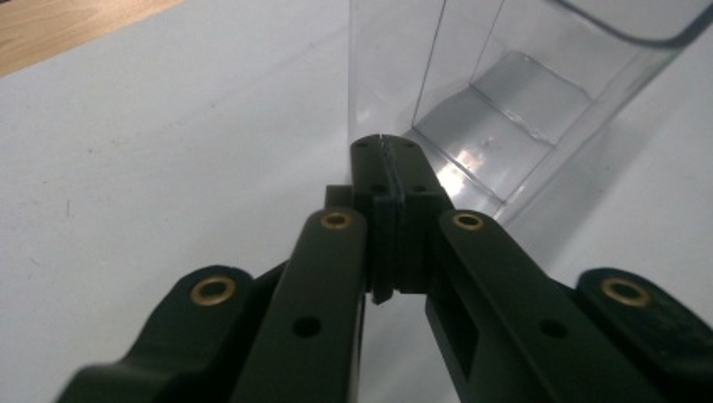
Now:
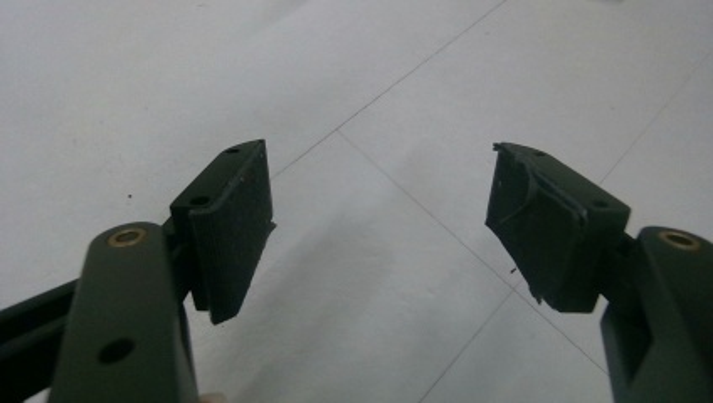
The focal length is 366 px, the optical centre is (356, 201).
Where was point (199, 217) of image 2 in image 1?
on the gripper
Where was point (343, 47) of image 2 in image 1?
out of view
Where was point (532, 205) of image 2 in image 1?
on the gripper
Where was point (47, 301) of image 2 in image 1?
on the gripper
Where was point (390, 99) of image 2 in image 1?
out of view
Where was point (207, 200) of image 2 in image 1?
on the gripper
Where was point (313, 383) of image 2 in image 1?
out of view
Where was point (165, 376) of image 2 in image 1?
on the gripper
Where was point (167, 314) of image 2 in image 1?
on the gripper
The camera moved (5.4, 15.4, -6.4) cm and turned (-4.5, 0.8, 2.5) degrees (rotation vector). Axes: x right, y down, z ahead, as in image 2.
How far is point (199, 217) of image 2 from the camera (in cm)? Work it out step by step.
Match in image 1: it moves with the camera, so can't triangulate
Depth by eye ≈ 7.4 cm
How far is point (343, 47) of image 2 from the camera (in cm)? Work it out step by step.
Match in image 1: out of view, so can't triangulate
Depth by eye ≈ 17.5 cm
